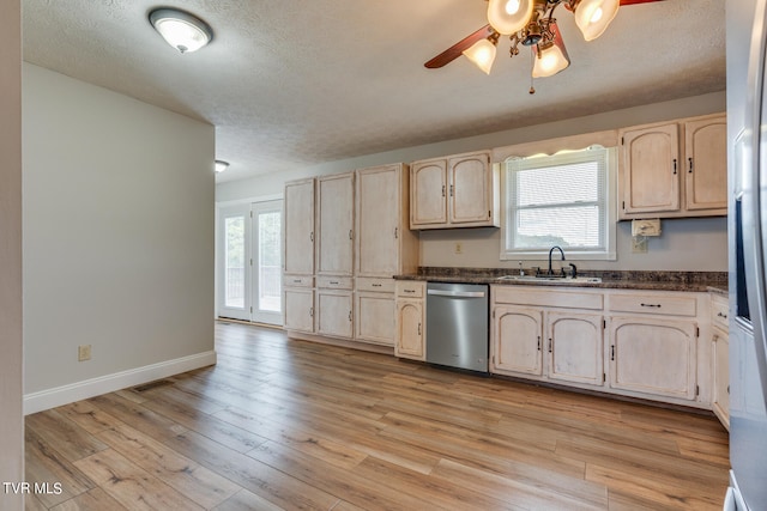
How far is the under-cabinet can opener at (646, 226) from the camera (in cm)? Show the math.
Edges: (631, 228), (661, 227)
True size ~ 24.6 cm
Size in the image = sqrt((661 - 631)**2 + (228 - 227)**2) = 30 px
Focal length ~ 360 px
Depth = focal length * true size / size in the image = 360 * 24.6 / 30 = 295.2 cm
